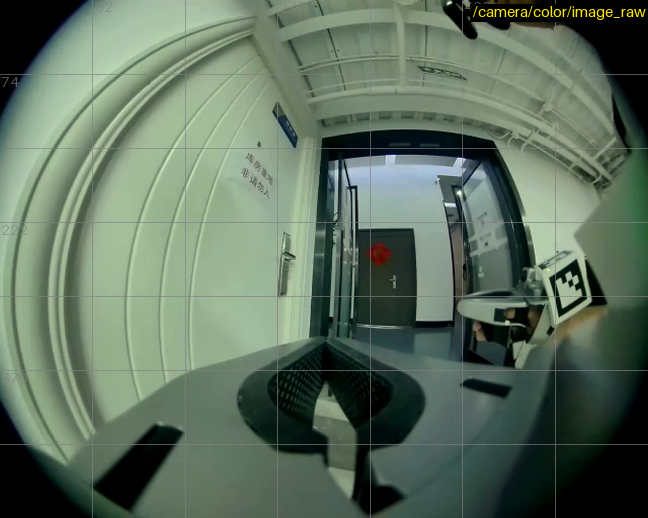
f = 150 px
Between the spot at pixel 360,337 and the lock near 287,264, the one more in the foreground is the lock near 287,264.
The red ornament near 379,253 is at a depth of 3.5 m.
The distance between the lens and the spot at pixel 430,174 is 3.6 m.
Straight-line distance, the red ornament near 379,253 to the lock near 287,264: 3.1 m.
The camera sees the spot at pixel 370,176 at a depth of 3.9 m.
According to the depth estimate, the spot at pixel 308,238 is 1.0 m from the camera.
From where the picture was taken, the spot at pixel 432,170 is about 3.6 m away.
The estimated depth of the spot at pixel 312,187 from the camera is 1.0 m.
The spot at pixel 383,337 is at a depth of 2.7 m.
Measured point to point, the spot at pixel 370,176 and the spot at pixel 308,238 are 4.0 m apart.
